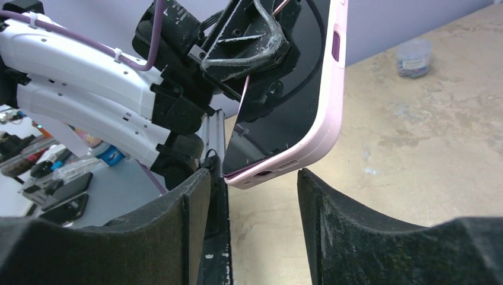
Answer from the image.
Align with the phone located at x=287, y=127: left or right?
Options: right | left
right
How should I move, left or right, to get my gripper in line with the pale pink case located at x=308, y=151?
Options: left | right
right
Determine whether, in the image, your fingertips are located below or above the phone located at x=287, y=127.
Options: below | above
below
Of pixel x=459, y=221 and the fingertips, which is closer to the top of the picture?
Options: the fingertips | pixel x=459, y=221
the fingertips
